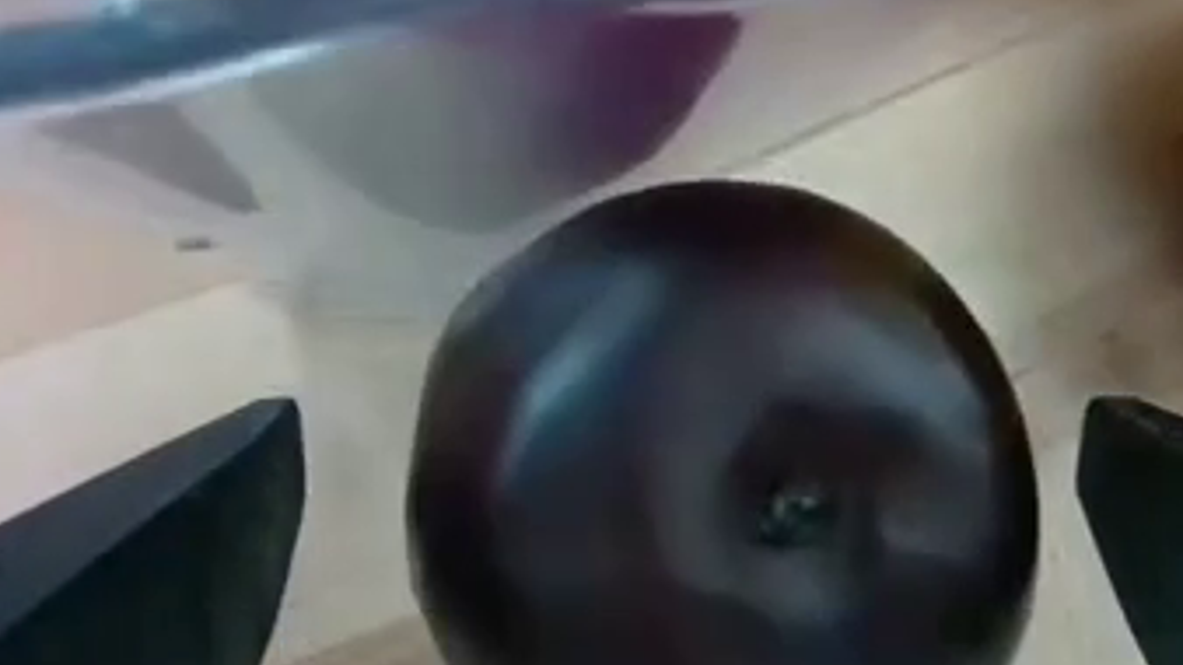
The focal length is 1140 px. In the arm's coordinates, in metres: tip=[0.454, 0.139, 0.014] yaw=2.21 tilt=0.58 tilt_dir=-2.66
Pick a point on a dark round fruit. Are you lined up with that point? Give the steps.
Dark round fruit: pixel (722, 495)
Spot straight below the gripper: (702, 439)
Error right in the image ~ -0.002 m
Error up in the image ~ -0.005 m
Image right, in the arm's axes = (cos(yaw), sin(yaw)) = (cos(2.21), sin(2.21)) = (-0.597, 0.803)
Image up, in the arm's axes = (-sin(yaw), cos(yaw)) = (-0.803, -0.597)
Move = error right * image right + error up * image up = -0.002 * (-0.597, 0.803) + (-0.005) * (-0.803, -0.597) = (0.005, 0.001) m
Target = tip + move = (0.454, 0.139) + (0.005, 0.001) = (0.459, 0.140) m
Distance to move = sqrt(0.005**2 + 0.001**2) = 0.005 m
Lined up (within 0.02 m)? 0.005 < 0.02, so yes
